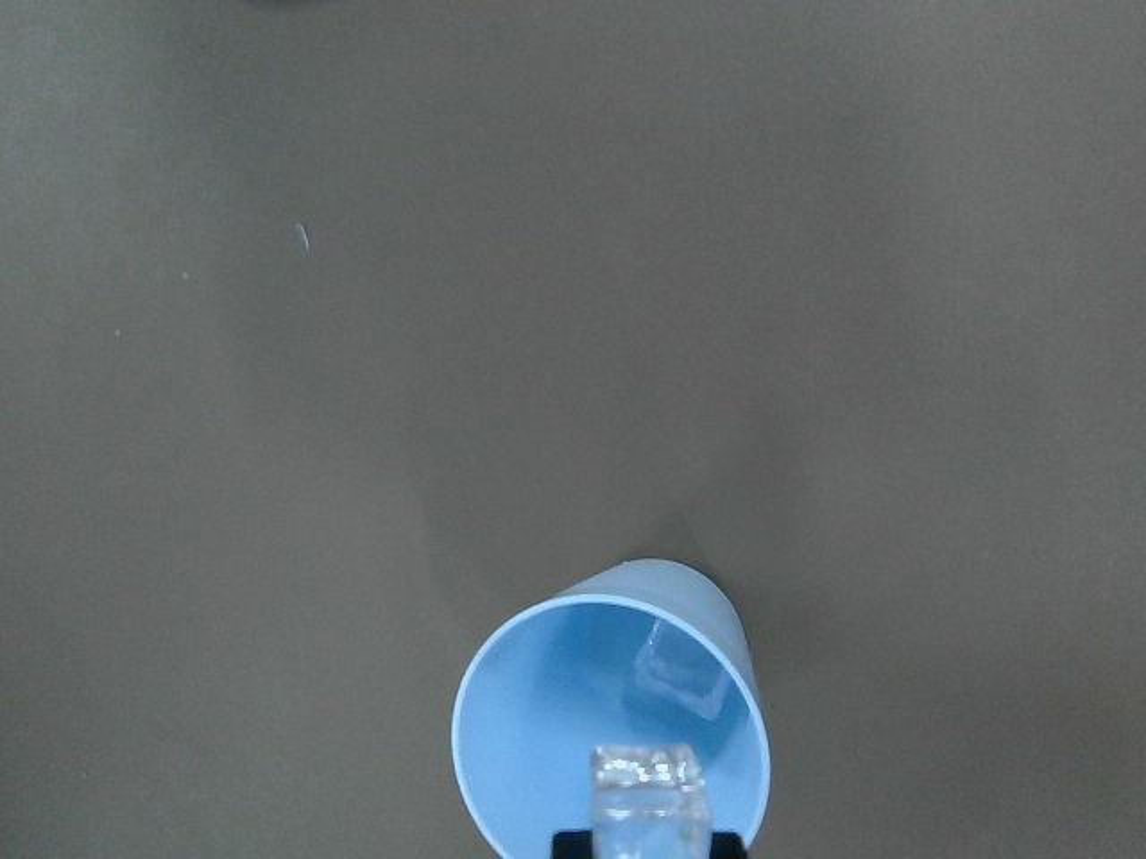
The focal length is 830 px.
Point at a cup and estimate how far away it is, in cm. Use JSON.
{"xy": [634, 657], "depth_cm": 27.2}
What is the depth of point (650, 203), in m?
0.266
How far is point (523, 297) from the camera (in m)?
0.279
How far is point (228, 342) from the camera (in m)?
0.309
